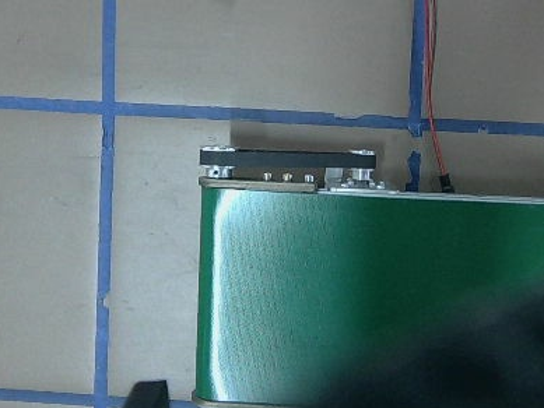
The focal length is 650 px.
Taking 30 centimetres as the threshold, is the spot at pixel 87,221 beyond it from the camera? (Y/N) Y.
From where this photo was taken, how far away is the spot at pixel 274,221? No need to be exact. Spell it out. Forty-four centimetres.
which is deeper the spot at pixel 155,116 or the spot at pixel 467,274 The spot at pixel 155,116.
Estimate the distance between the camera and the spot at pixel 99,194. No need to be exact. Spell it out. Fifty-two centimetres.
Based on this photo, what's the distance between the spot at pixel 274,221 and the spot at pixel 14,81? No need to be exact. Spell it out. Twenty-four centimetres.
Please estimate how far the spot at pixel 99,194 lies from the spot at pixel 467,274. No need to be exact. Spell it out. Twenty-nine centimetres.
What distance is there between the spot at pixel 155,116 and the spot at pixel 87,221? No need to be exact. Spell it out. Ten centimetres.
i need the depth for the spot at pixel 14,81
No need to be exact. Spell it out. Fifty-two centimetres.
